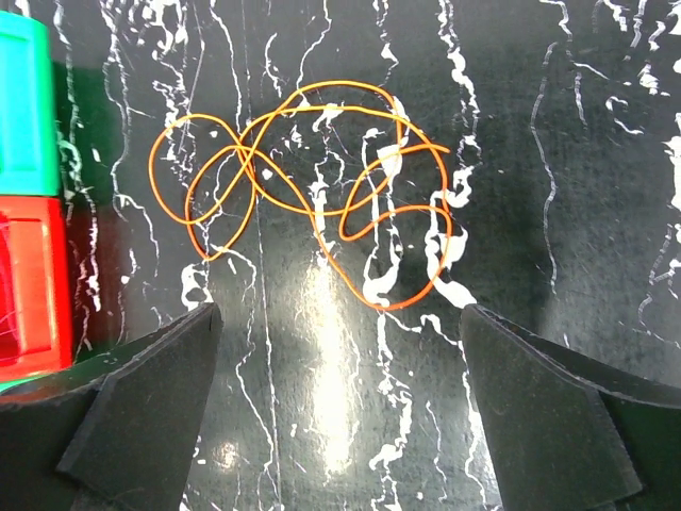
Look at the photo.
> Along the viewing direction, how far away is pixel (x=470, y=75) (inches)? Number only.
9.0
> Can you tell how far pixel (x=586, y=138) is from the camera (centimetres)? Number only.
21.4
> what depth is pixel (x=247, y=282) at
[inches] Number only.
10.8
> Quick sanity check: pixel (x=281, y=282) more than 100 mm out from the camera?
Yes.
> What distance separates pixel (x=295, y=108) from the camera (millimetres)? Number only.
260
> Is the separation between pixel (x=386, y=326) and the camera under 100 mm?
No.
